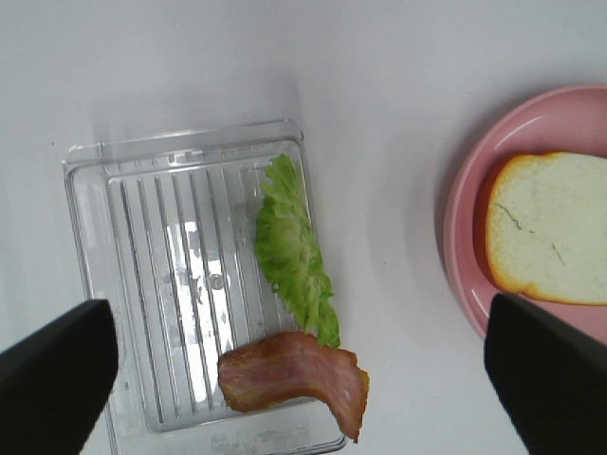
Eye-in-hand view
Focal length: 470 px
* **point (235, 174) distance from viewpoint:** 12.4 inches
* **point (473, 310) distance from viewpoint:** 12.4 inches
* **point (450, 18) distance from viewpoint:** 13.0 inches
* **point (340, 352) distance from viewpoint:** 10.3 inches
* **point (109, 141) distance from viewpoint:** 12.0 inches
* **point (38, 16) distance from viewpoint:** 11.8 inches
